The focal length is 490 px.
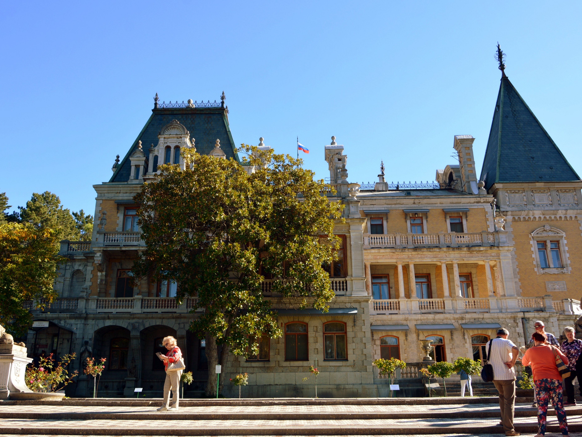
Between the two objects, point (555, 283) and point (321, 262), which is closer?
point (321, 262)

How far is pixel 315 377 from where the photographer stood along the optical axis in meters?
25.0

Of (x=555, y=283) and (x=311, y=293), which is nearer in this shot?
(x=311, y=293)

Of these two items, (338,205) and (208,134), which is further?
(208,134)

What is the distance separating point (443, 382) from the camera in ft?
79.3

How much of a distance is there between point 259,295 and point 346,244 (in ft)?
22.6

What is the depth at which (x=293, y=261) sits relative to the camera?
2381 cm

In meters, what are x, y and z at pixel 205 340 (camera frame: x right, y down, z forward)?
(-4.79, 6.80, 27.36)

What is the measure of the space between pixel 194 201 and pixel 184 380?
8242 millimetres

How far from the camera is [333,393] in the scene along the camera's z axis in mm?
25130

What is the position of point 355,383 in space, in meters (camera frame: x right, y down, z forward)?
(3.35, 8.54, 25.30)

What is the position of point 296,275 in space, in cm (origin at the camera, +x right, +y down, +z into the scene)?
(28, 267, 2303)

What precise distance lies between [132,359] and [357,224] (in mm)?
15502

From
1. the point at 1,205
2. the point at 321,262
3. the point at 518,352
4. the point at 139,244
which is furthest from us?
the point at 1,205

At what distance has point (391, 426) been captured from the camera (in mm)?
10896

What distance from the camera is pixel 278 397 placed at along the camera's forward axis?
25.4 meters

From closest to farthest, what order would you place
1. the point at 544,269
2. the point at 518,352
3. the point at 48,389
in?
the point at 518,352, the point at 48,389, the point at 544,269

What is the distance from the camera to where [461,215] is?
36.6 m

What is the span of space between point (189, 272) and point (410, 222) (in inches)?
749

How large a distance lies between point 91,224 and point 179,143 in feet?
104

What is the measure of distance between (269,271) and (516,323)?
1754 cm

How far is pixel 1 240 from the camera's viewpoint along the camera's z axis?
2568 centimetres

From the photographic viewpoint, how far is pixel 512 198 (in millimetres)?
37758
